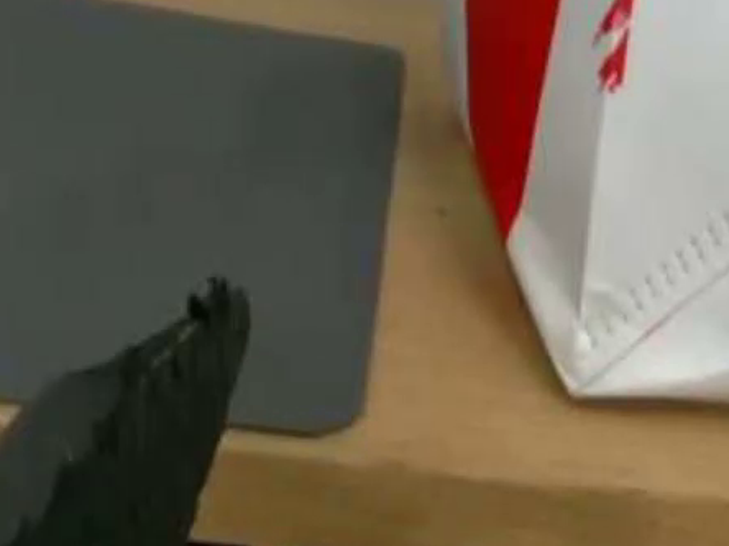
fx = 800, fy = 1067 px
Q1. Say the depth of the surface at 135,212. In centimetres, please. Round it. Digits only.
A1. 30

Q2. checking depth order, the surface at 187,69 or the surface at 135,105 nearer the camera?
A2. surface at 135,105

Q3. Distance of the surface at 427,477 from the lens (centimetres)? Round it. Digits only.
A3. 20

